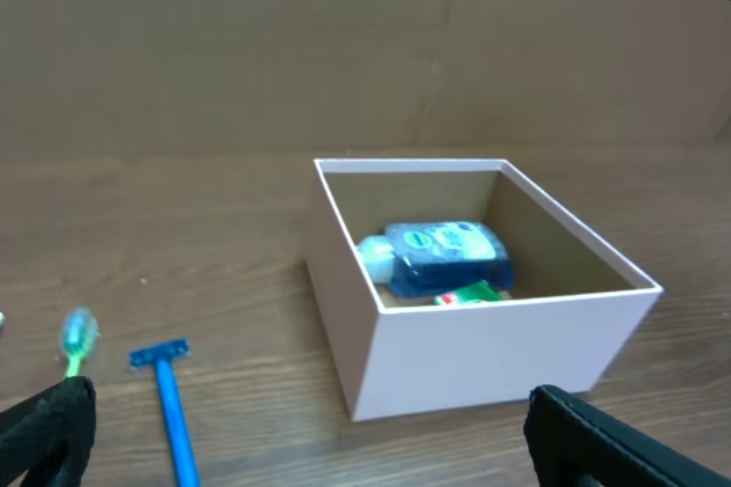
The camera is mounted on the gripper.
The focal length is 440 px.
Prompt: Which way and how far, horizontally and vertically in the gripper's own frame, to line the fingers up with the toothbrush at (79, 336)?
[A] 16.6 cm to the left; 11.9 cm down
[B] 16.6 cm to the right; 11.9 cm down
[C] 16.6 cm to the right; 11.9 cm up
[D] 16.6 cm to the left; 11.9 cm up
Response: [A] 16.6 cm to the left; 11.9 cm down

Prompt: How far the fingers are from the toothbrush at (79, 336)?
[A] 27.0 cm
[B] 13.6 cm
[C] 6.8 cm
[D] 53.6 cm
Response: [A] 27.0 cm

